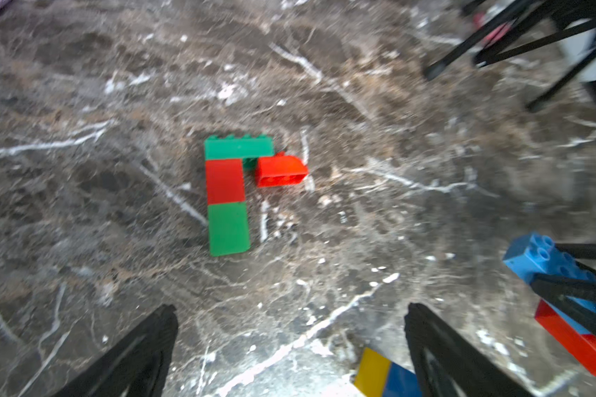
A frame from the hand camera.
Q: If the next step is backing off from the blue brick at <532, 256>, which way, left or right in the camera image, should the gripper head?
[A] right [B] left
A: [B]
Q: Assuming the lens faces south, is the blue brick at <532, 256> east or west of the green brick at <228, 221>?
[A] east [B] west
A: [B]
